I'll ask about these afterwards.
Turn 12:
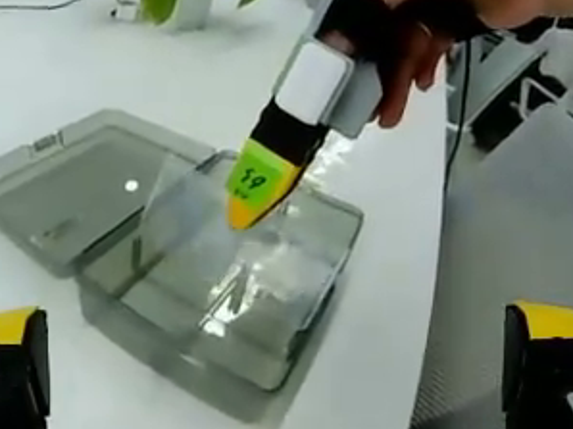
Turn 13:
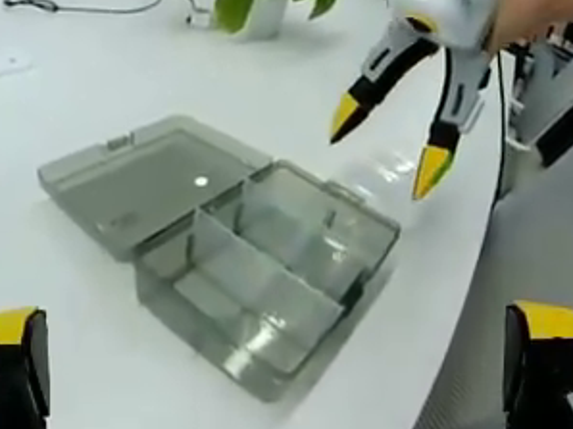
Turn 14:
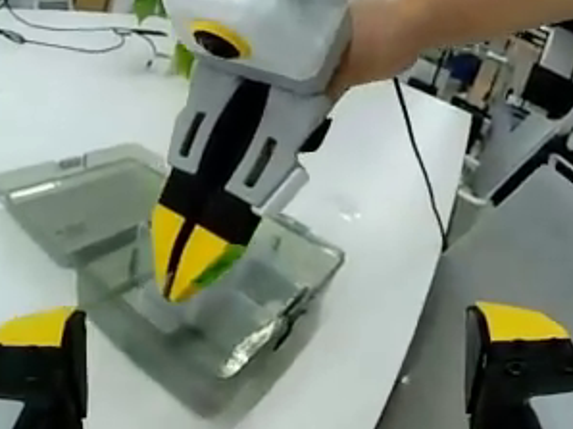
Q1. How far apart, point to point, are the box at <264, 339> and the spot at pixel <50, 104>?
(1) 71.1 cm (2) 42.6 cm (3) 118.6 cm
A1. (2)

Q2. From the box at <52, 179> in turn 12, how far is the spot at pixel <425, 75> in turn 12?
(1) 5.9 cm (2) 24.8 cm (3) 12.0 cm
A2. (2)

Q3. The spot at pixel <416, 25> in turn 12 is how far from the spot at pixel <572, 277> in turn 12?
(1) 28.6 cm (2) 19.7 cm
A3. (2)

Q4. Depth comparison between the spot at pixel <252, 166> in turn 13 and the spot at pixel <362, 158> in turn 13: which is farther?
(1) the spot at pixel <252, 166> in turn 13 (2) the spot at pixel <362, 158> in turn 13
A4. (2)

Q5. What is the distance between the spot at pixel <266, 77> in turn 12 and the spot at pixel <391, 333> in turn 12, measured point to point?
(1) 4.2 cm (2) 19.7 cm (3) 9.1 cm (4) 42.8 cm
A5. (4)

